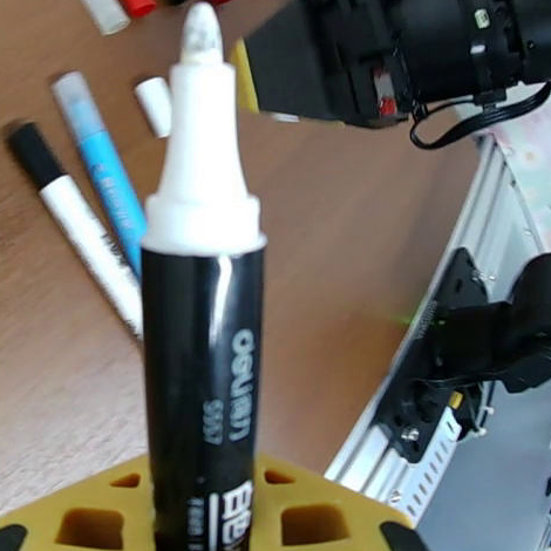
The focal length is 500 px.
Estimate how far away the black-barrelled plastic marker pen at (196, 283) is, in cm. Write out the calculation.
Real size: about 1.4 cm
Opposite edges: (142, 283), (262, 283)
Size in the image = 262 - 142 = 120 px
Distance = focal length * real size / size in the image = 500 * 1.4 / 120 = 5.8 cm
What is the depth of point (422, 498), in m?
0.323
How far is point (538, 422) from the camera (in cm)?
46.7
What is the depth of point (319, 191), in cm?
33.0
